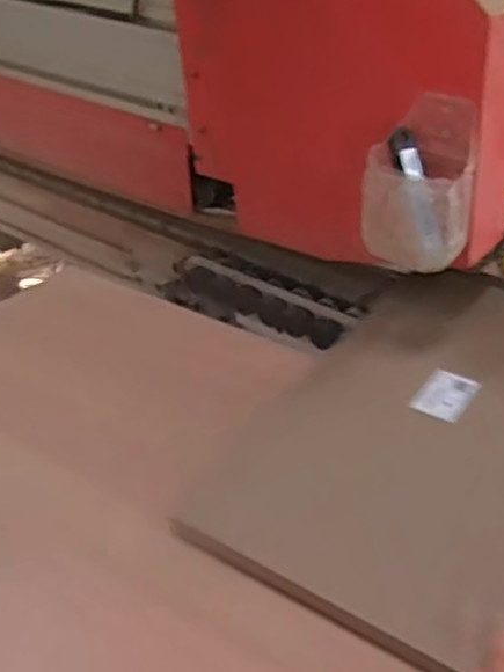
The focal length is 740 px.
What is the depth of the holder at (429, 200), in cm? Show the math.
Edge pixels: (426, 92), (408, 272)
Real size ~ 16.7 cm
Size in pixels = sqrt((426 - 408)**2 + (272 - 92)**2) = 181 px
Depth = focal length * real size / size in pixels = 740 * 16.7 / 181 = 68.3 cm
